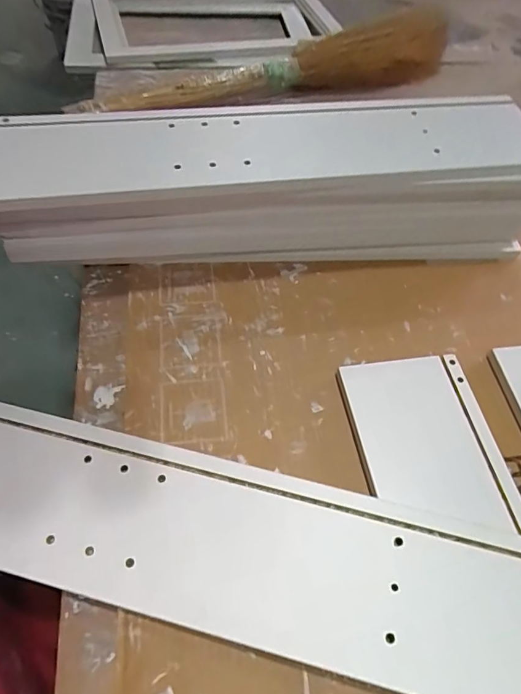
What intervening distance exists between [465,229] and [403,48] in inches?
15.21

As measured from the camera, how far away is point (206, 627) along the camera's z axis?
1.033 ft

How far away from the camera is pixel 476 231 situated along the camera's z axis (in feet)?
1.704

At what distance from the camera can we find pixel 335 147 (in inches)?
20.64

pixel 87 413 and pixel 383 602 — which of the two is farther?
pixel 87 413

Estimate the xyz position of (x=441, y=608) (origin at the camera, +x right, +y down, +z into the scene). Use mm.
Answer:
(126, 183, 321)

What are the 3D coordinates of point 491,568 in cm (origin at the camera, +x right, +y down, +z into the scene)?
(16.8, 16.2, 33.6)

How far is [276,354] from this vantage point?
460 mm

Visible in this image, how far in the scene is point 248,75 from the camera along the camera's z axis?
2.146ft

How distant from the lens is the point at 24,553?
0.337 meters

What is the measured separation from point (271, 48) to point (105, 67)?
0.274 meters

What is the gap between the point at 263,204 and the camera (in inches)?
17.65

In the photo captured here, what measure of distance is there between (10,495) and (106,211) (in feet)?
0.854

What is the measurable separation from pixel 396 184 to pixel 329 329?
0.154m

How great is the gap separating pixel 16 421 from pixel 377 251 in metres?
0.404

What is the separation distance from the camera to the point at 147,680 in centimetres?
30.9

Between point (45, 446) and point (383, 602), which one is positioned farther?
point (45, 446)

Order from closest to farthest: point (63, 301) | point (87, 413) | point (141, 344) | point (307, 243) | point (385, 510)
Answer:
point (385, 510), point (87, 413), point (141, 344), point (307, 243), point (63, 301)

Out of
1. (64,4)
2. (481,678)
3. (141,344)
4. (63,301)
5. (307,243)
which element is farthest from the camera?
(64,4)

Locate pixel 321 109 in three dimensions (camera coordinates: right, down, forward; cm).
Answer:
(6.3, -24.5, 47.8)

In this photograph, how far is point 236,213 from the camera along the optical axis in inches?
18.08

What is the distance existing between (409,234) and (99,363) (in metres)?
0.354

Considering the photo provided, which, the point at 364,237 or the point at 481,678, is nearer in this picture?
the point at 481,678
